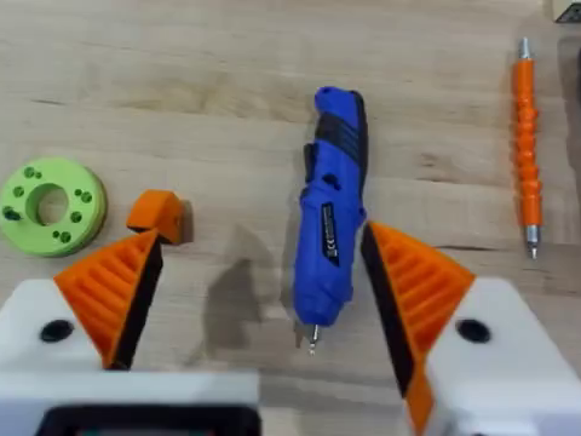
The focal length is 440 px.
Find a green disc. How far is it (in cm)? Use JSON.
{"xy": [59, 237], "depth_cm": 37.9}
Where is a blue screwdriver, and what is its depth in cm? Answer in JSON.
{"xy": [337, 151], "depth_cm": 37.2}
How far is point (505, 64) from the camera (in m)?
0.429
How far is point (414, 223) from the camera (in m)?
0.396
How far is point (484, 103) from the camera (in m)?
0.421
